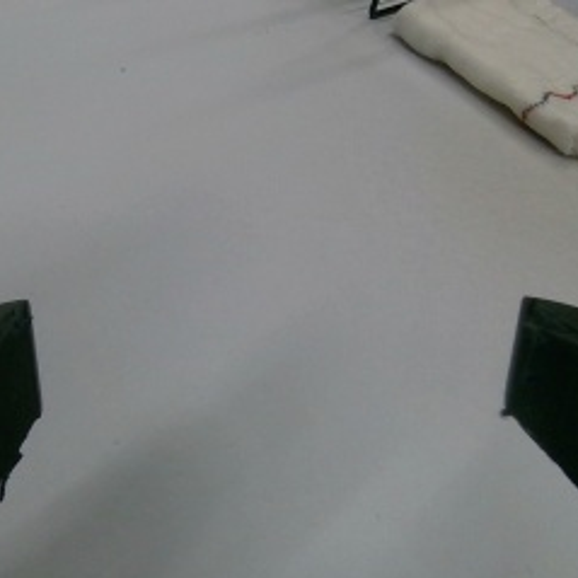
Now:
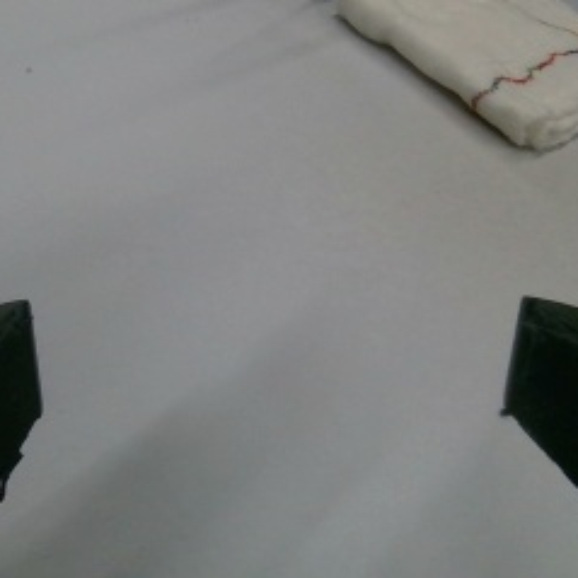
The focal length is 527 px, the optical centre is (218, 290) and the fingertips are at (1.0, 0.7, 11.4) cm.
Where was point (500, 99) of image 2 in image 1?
[550, 111]
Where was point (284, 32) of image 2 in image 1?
[345, 47]
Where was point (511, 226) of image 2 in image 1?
[561, 224]
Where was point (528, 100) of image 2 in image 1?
[575, 113]
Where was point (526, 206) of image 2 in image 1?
[574, 208]
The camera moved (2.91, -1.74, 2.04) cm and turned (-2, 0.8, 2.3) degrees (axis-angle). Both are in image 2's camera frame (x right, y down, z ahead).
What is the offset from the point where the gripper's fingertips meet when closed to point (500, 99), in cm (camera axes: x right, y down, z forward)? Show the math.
In image 1: (550, 111)
Lens distortion: small
Without the rotation = (550, 111) rotated by (2, -0.8, -2.3) degrees = (536, 79)
Disparity in x = 536 - 500 = 36 px
Pixels from centre = 536 - 218 = 318 px
Depth = (focal length * move right - pixels from centre * move ahead) / disparity = (527 * 2.91 - 318 * 2.04) / 36 = (1533.57 - 648.72) / 36 = 884.85 / 36 = 24.6 cm
Right of the camera ~ 13.4 cm
Down from the camera ~ -9.0 cm
Offset = (right, down, depth) - fingertips = (13.4, -9.0, 24.6) - (1.0, 0.7, 11.4) = (12.4, -9.7, 13.2) cm
Would closing now pinch that exact spot? no
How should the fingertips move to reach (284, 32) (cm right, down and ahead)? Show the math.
In image 1: (345, 47)
Lens distortion: small
Without the rotation = (345, 47) rotated by (2, -0.8, -2.3) degrees = (329, 20)
Disparity in x = 329 - 284 = 45 px
Pixels from centre = 329 - 218 = 111 px
Depth = (focal length * move right - pixels from centre * move ahead) / disparity = (527 * 2.91 - 111 * 2.04) / 45 = (1533.57 - 226.44) / 45 = 1307.13 / 45 = 29.0 cm
Right of the camera ~ 3.6 cm
Down from the camera ~ -14.3 cm
Offset = (right, down, depth) - fingertips = (3.6, -14.3, 29.0) - (1.0, 0.7, 11.4) = (2.6, -15.0, 17.6) cm
Would closing now pinch that exact spot? no
